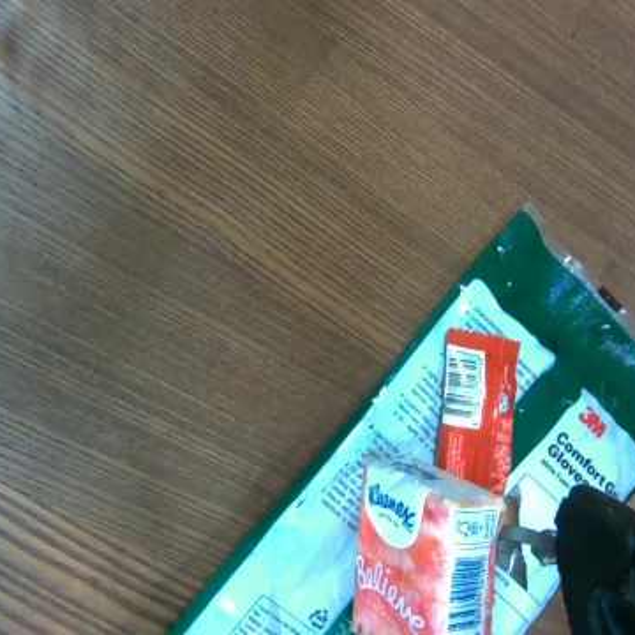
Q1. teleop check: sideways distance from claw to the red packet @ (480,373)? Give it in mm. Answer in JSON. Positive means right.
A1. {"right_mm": 89}

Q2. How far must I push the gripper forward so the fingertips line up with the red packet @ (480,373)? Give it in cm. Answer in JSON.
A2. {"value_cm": 13.0}

